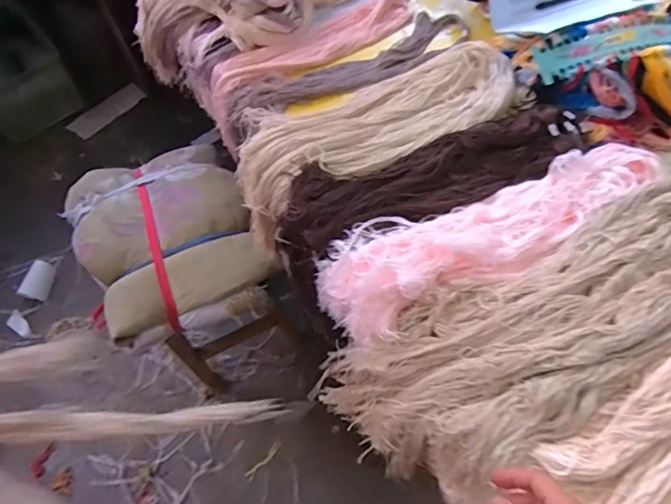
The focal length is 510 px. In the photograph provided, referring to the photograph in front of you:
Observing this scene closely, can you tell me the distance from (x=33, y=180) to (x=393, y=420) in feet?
4.730

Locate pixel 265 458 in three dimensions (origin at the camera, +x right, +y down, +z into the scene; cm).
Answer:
(-16.3, 48.3, 121.9)

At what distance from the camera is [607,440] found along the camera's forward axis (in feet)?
1.754

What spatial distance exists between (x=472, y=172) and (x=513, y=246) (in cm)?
13.5

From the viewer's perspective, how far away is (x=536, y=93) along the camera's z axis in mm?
797

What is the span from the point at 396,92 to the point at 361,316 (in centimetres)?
39.6

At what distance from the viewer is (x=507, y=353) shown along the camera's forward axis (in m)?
0.564

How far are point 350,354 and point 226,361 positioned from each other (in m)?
0.752

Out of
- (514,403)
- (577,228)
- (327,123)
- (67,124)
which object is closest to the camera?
(514,403)

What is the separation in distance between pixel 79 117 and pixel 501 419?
160.8 cm

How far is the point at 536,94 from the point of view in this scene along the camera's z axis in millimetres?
798

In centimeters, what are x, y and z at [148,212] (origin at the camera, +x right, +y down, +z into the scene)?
(-35.0, -7.5, 97.1)

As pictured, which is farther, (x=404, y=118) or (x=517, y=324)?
(x=404, y=118)

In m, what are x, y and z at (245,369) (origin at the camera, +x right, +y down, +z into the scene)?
(-0.226, 0.298, 1.314)

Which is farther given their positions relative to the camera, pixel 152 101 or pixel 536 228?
pixel 152 101

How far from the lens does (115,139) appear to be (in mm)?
1665

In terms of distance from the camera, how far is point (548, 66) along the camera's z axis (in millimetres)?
785

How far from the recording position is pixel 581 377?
0.552 m

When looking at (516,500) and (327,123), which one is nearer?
(516,500)

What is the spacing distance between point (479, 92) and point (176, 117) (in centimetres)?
118.5

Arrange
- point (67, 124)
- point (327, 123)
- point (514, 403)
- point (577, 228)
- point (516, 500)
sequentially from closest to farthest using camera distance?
point (516, 500), point (514, 403), point (577, 228), point (327, 123), point (67, 124)

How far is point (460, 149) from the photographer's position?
748mm

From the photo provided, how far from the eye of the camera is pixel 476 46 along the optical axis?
849 millimetres
